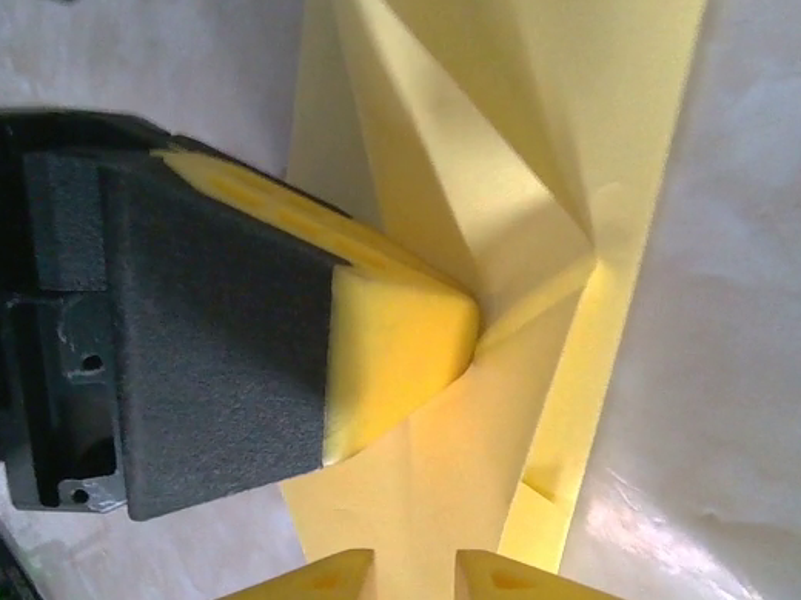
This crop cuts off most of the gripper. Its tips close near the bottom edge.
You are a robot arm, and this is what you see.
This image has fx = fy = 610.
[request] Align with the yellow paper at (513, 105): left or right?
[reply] right
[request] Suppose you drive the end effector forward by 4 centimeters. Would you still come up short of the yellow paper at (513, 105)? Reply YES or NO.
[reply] YES
